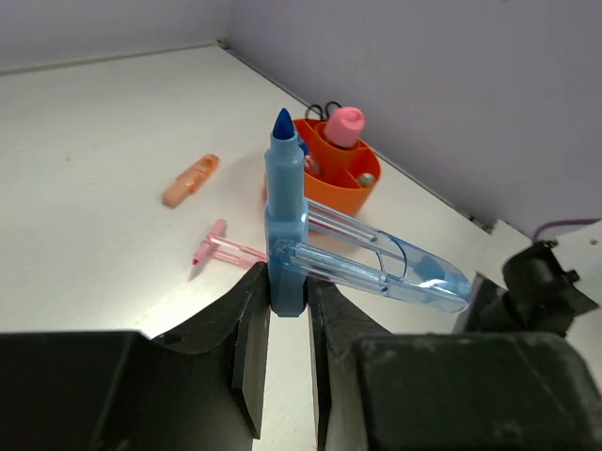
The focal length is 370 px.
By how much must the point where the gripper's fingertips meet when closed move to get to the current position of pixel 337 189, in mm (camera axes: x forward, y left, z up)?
(289, -46, 66)

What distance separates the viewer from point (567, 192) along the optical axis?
0.618m

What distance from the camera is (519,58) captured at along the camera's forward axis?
0.575 metres

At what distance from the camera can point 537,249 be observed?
405 millimetres

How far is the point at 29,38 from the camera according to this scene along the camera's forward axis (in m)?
0.553

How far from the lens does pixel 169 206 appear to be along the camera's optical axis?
45.4 centimetres

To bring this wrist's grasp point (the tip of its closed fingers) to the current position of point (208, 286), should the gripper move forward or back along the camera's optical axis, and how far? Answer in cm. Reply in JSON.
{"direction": "forward", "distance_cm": 24.7}

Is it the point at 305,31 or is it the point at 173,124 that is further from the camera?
the point at 305,31

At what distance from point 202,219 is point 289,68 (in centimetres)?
50.0

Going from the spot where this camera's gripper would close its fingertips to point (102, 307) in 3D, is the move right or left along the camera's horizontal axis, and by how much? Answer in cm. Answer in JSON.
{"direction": "left", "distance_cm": 18.3}

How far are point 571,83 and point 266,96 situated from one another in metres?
0.514

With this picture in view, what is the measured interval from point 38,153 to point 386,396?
536mm

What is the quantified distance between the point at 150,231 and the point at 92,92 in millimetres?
290

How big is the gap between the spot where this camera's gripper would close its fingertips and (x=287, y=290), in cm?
2.4

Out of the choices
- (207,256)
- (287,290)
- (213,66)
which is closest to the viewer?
(287,290)

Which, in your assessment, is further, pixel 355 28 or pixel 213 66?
pixel 213 66

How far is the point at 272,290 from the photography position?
11.0 centimetres

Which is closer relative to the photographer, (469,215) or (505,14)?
(505,14)

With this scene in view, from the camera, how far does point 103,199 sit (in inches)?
16.81

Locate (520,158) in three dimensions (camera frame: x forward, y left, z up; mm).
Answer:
(636, -378, 126)

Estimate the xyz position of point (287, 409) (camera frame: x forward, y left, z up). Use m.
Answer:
(0.335, 0.015, -0.163)

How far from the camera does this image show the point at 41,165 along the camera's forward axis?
0.430m

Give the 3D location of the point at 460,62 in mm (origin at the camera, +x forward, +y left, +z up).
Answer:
(622, -267, 287)

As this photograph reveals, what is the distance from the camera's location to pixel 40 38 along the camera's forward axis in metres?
0.564

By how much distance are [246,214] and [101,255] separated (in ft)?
0.592

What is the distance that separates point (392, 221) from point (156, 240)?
35.6cm

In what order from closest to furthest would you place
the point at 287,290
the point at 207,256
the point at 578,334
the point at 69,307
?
the point at 287,290 < the point at 69,307 < the point at 207,256 < the point at 578,334
